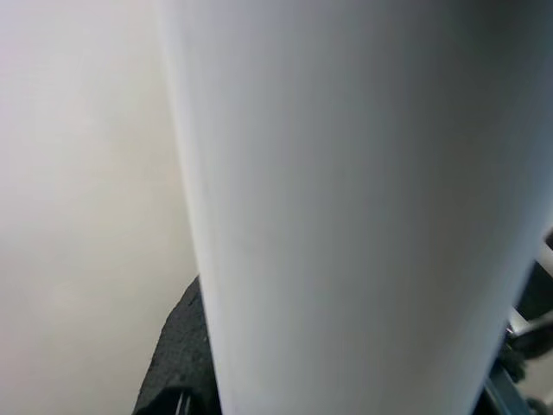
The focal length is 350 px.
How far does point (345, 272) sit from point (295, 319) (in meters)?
0.012

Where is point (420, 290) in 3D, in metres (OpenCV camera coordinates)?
(0.024, 0.014, 0.060)

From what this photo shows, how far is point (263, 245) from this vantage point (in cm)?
6.0

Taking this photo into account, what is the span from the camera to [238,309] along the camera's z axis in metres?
0.066

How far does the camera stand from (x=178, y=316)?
0.222 ft

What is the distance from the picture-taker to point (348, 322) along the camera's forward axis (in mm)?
60

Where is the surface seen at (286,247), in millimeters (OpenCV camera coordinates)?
(1, 7, 58)

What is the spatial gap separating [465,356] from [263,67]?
64 millimetres

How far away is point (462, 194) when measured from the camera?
0.058m

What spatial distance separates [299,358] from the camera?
0.063 m

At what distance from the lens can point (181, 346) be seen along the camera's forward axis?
0.062m

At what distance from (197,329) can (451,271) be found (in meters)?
0.046

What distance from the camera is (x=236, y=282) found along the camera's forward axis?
6.6 centimetres

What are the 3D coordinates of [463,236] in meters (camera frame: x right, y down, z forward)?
(0.032, 0.005, 0.062)

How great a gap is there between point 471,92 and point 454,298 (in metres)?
0.036

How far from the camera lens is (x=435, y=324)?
0.204 feet

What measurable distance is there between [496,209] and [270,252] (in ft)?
0.162
